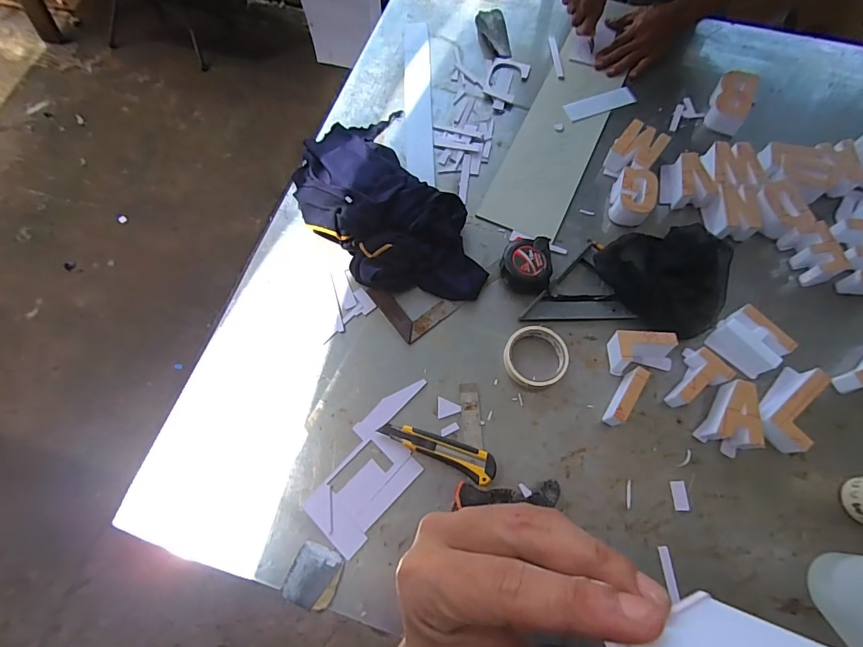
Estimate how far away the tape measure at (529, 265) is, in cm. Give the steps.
Opposite edges: (526, 239), (526, 294)
Physical size across the view ≈ 8.7 cm
Size in pixels = 294 − 239 = 55 px
Focal length ≈ 440 px
Depth = focal length × physical size ÷ size in pixels = 440 × 8.7 ÷ 55 = 69.6 cm
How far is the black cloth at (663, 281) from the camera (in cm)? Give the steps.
Opposite edges: (592, 259), (732, 258)
Physical size across the view ≈ 21.8 cm
Size in pixels = √((732 − 592)² + (259 − 258)²) = 140 px
Depth = focal length × physical size ÷ size in pixels = 440 × 21.8 ÷ 140 = 68.5 cm
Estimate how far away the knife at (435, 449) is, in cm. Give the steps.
Opposite edges: (385, 424), (492, 481)
Physical size across the view ≈ 16.6 cm
Size in pixels = √((492 − 385)² + (481 − 424)²) = 121 px
Depth = focal length × physical size ÷ size in pixels = 440 × 16.6 ÷ 121 = 60.4 cm
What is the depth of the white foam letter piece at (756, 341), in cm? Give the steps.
Opposite edges: (722, 320), (778, 366)
Physical size across the view ≈ 10.5 cm
Size in pixels = √((778 − 722)² + (366 − 320)²) = 72 px
Depth = focal length × physical size ÷ size in pixels = 440 × 10.5 ÷ 72 = 64.2 cm
